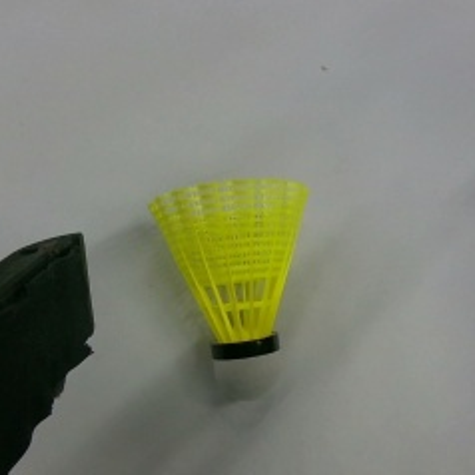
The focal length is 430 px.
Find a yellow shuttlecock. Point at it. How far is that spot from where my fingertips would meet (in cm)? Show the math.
Where the fingertips would meet: pixel (300, 264), depth ~ 11.4 cm
Yellow shuttlecock: pixel (236, 266), depth ~ 15.7 cm
Ahead = object depth - fingertip depth = 15.7 - 11.4 = 4.3 cm
Right of the fingertips ~ -1.9 cm
Down from the fingertips ~ 0.4 cm
Total distance = sqrt(ahead**2 + right**2 + down**2) = sqrt(4.3**2 + (-1.9)**2 + 0.4**2) = 4.7 cm
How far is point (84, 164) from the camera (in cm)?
20.6
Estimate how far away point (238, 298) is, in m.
0.160
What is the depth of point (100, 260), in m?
0.190
